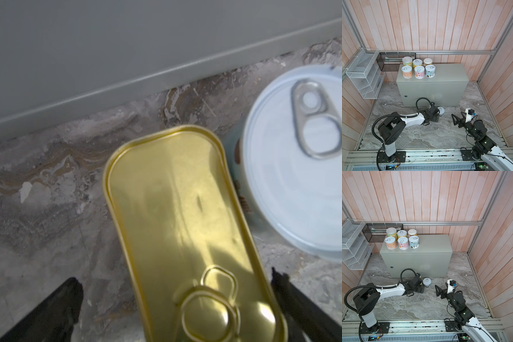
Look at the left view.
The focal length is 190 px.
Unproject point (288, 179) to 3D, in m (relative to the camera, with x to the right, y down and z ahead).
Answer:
(0.046, 0.003, 0.075)

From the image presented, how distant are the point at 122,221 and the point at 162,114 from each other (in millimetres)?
85

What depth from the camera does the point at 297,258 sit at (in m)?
0.129

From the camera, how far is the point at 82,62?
0.097 m

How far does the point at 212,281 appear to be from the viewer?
0.261 feet

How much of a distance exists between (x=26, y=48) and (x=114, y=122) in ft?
0.203

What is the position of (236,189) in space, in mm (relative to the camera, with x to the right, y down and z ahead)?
(29, 8, 84)

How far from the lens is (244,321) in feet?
0.253

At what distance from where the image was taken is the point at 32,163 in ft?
0.428

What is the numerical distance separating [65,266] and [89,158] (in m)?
0.066

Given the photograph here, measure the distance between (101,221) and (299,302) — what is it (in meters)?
0.111

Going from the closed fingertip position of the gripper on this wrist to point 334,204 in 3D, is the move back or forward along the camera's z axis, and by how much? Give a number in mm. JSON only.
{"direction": "back", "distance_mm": 19}

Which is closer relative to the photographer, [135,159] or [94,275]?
[135,159]

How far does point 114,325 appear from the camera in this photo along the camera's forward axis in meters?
0.117

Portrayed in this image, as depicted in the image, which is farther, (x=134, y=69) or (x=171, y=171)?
(x=134, y=69)

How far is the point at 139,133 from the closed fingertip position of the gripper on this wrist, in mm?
93

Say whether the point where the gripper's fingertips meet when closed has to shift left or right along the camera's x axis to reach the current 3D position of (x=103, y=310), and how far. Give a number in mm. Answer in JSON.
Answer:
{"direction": "left", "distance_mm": 42}

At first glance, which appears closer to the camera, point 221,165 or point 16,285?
point 221,165

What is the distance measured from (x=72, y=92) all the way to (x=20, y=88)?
0.024 m

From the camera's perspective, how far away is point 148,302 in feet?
0.253

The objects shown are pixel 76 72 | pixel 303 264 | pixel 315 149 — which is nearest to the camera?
pixel 315 149

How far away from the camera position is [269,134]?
0.254 ft

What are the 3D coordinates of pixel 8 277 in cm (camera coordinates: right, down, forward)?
(-10.1, 6.2, 11.9)

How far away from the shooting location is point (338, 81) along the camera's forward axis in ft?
0.269

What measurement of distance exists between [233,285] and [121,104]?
0.124 m

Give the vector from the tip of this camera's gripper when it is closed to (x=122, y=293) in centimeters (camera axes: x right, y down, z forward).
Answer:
(-3.1, 1.9, 2.7)

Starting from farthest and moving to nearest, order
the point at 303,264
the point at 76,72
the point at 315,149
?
the point at 303,264
the point at 76,72
the point at 315,149
